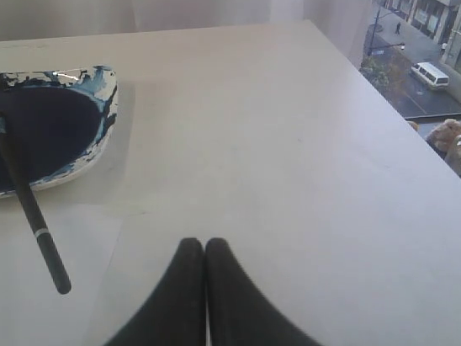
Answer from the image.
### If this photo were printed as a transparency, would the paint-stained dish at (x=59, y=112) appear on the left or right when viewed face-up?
left

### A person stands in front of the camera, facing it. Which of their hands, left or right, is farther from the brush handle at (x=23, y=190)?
left

